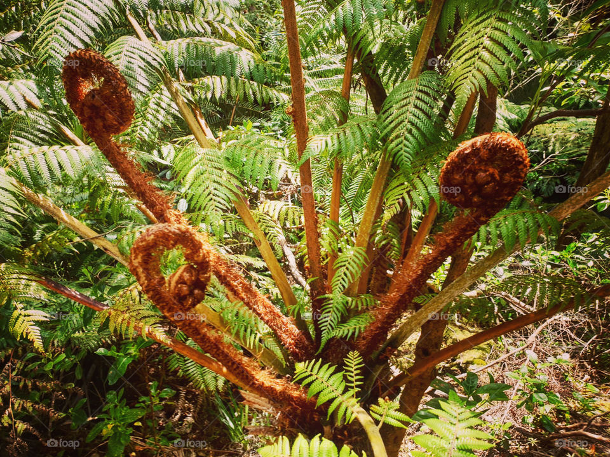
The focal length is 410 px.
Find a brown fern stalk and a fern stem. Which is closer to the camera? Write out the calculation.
Brown fern stalk: pixel (115, 118), depth ≈ 80.3 cm
Fern stem: pixel (337, 163), depth ≈ 115.0 cm
Compare the depths: 80.3 < 115.0
Closer to the camera: brown fern stalk
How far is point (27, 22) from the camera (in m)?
1.041
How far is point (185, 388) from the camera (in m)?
1.526
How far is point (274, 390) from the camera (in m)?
1.002
